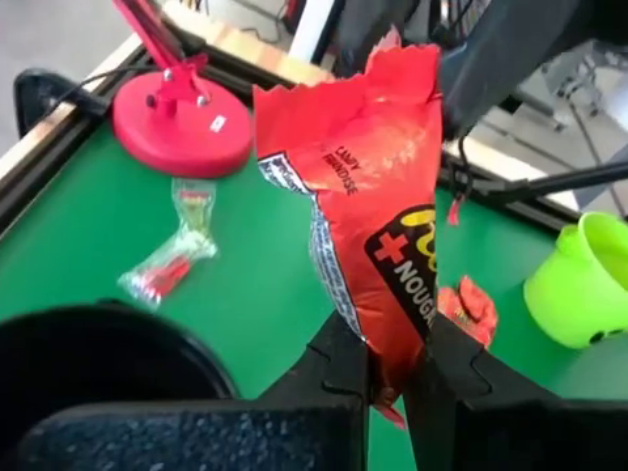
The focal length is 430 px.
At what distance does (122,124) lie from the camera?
1.406ft

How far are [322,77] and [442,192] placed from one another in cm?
25.9

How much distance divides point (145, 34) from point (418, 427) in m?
0.42

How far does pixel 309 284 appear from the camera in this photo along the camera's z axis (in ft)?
1.37

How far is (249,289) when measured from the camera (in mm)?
390

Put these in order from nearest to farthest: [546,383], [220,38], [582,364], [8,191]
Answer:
[8,191] → [546,383] → [582,364] → [220,38]

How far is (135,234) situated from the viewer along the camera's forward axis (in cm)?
38.4

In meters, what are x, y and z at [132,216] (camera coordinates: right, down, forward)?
(-0.162, -0.017, 0.394)

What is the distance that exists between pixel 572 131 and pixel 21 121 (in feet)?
12.66

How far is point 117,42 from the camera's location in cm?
188.4

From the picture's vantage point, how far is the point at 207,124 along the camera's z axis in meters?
0.47

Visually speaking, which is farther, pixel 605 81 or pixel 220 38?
pixel 605 81

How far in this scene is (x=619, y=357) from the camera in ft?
1.70

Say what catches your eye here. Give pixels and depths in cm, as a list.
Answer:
- orange candy wrapper (368,196): 7.1 cm

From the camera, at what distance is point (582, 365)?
1.590 ft

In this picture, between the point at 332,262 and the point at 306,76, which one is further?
the point at 306,76

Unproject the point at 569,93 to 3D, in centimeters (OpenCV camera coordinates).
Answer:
(244.2, -135.6, 385.7)

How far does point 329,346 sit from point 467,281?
1.446ft
